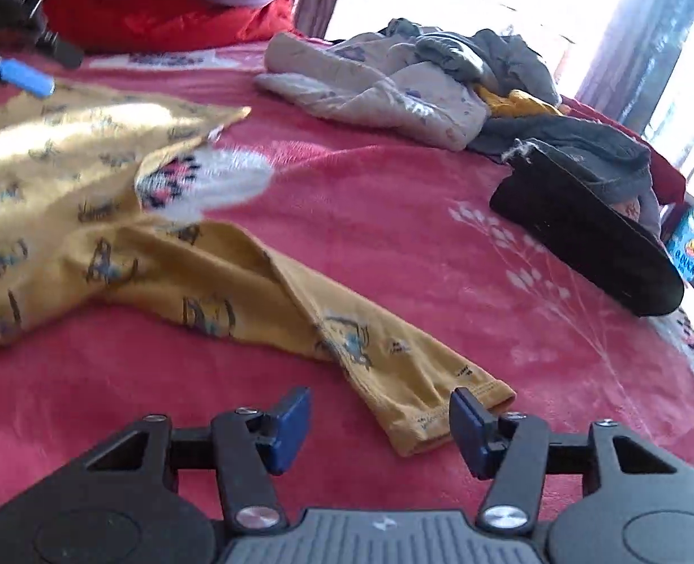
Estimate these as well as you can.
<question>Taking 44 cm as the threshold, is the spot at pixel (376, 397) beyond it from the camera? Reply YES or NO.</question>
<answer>NO</answer>
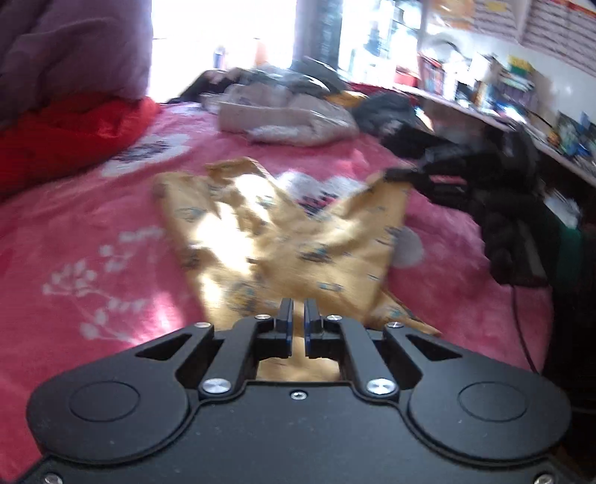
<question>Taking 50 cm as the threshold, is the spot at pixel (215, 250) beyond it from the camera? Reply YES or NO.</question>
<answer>NO</answer>
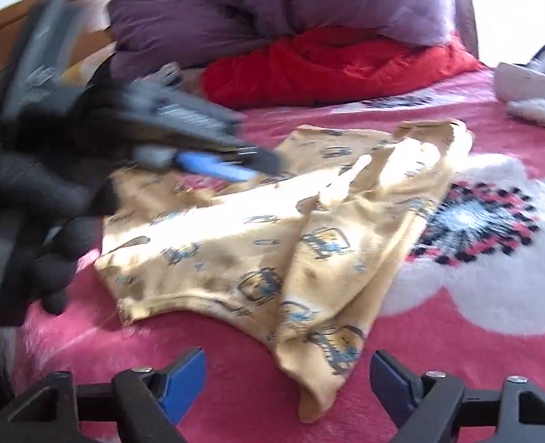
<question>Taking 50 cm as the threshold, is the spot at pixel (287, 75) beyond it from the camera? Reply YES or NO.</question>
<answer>YES</answer>
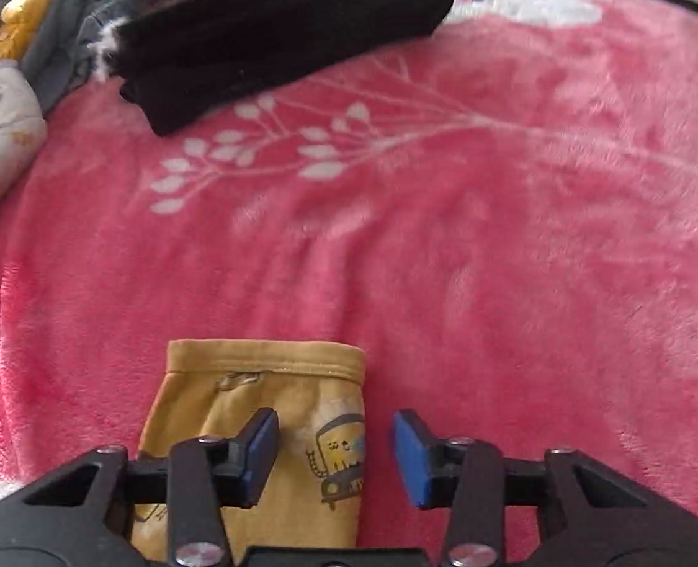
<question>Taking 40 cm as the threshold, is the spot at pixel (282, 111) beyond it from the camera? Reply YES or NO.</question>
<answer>NO</answer>
